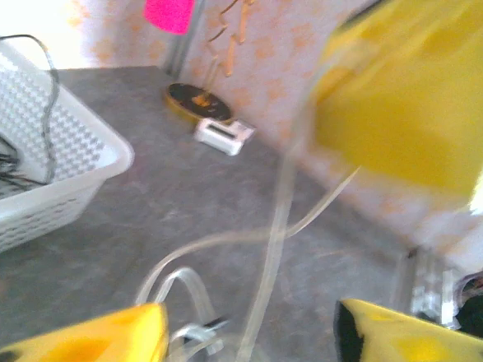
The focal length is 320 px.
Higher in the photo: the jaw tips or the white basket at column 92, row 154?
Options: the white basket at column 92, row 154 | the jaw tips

the white basket at column 92, row 154

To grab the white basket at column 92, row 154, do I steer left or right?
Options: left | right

left

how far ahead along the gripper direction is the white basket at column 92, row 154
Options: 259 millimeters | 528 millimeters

259 millimeters

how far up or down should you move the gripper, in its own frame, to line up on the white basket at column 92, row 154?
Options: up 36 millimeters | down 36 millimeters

down 36 millimeters

